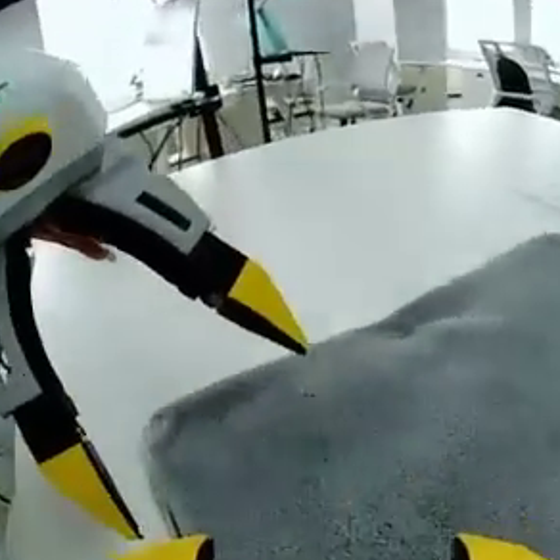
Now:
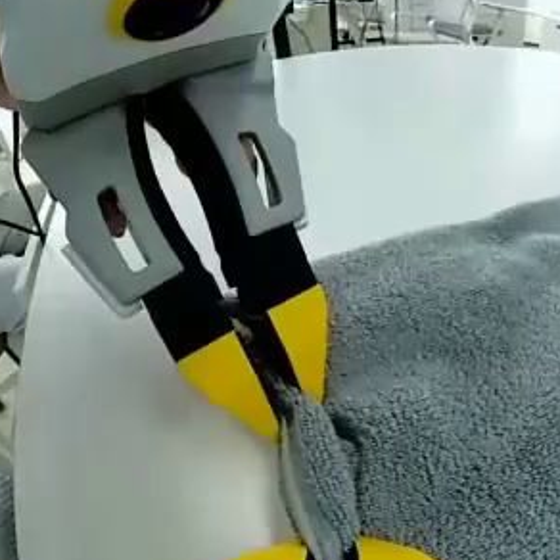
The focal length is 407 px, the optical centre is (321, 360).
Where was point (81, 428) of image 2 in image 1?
[73, 526]
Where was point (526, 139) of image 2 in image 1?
[437, 213]
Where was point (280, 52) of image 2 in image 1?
[213, 149]
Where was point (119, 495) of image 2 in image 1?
out of view
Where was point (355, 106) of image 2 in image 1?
[280, 205]
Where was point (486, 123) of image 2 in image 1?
[399, 205]
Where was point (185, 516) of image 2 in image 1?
out of view
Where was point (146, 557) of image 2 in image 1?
out of view
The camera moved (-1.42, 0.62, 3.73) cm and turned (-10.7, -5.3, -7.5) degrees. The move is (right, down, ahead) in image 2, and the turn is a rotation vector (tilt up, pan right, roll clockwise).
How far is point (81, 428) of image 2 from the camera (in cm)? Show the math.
Match in image 1: (73, 526)
Lens distortion: too large to triangulate
Estimated depth ≈ 15.9 cm
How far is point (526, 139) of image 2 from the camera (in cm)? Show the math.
Match in image 1: (437, 213)
Lens distortion: too large to triangulate
Estimated depth ≈ 29.2 cm
